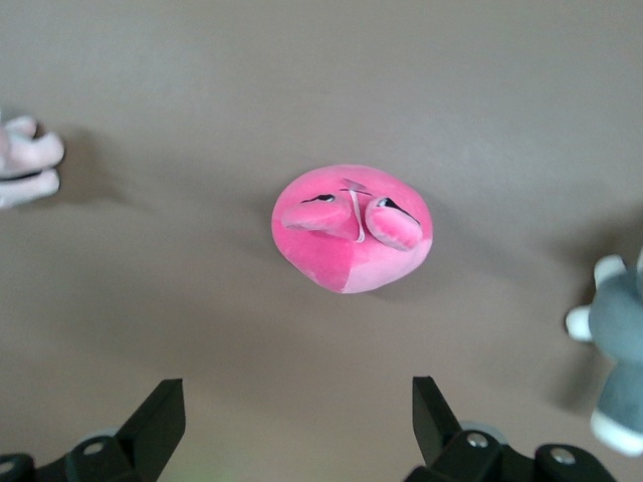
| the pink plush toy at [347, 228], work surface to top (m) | 0.195 |
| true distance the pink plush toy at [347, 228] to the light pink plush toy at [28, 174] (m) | 0.501 |
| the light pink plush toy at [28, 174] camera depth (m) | 0.566 |
